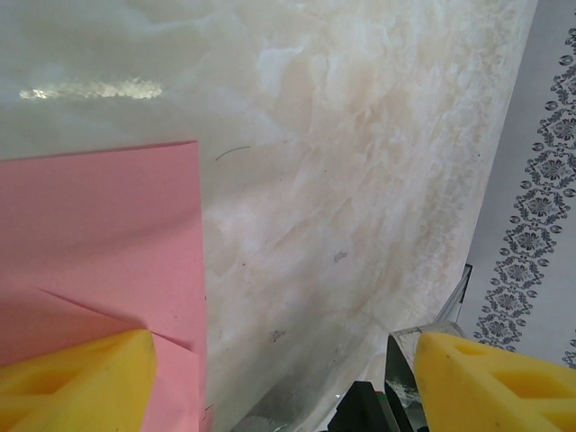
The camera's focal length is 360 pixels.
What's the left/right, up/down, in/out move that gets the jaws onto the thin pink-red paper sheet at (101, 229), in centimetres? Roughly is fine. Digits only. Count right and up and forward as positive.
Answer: -4, 4, 0
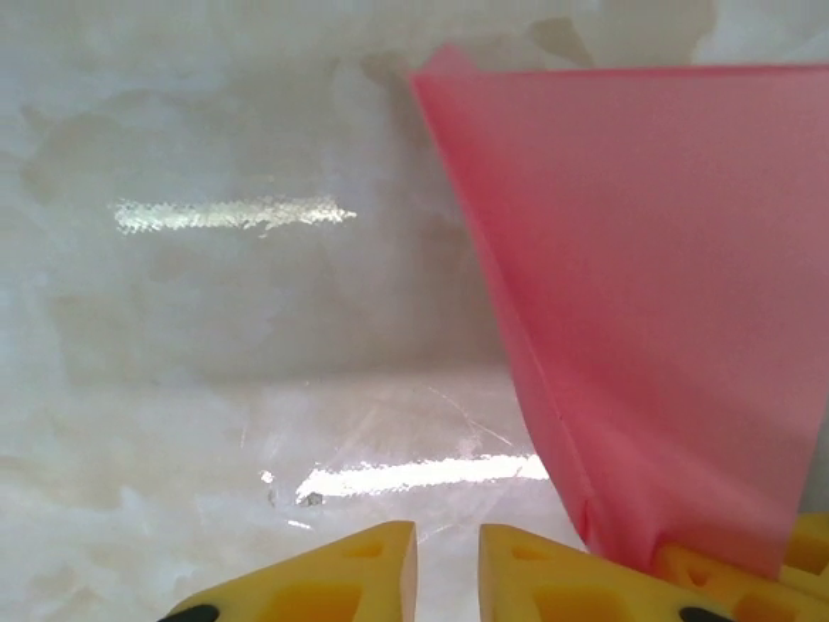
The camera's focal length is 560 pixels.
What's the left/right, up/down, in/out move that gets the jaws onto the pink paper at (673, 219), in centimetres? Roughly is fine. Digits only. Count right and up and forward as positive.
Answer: 5, 4, 6
